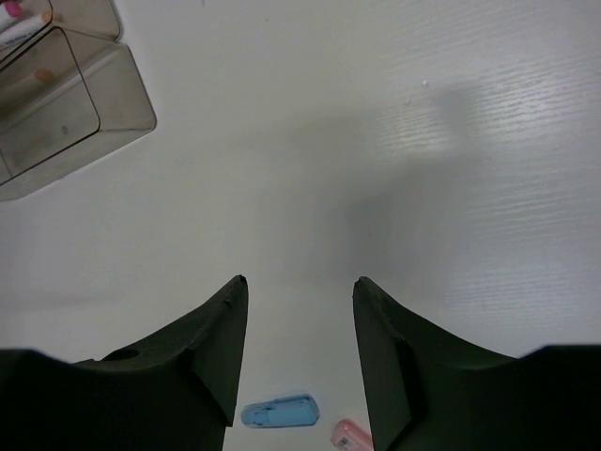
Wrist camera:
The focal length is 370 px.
<question>Say which is nearer to the lens: the surface at (458, 86) or the surface at (43, 123).</question>
<answer>The surface at (458, 86) is closer to the camera.</answer>
<question>Please estimate how far the surface at (300, 389) lies from the surface at (521, 46).</question>
<answer>Around 12.5 in, point to point.</answer>
<question>Please tell me the depth of the surface at (300, 389) as seen from the camera.</question>
<answer>Its depth is about 13.5 in.</answer>
<question>Which of the surface at (280, 23) or the surface at (521, 46) is the shorter distance from the camera?</question>
<answer>It looks like the surface at (521, 46) is nearer.</answer>
<question>Is the surface at (154, 169) or is the surface at (552, 149) the farther one from the camera?</question>
<answer>The surface at (154, 169).</answer>
<question>How far are the surface at (43, 123) and the surface at (280, 23) from each other?</question>
<answer>Around 10.8 in.</answer>
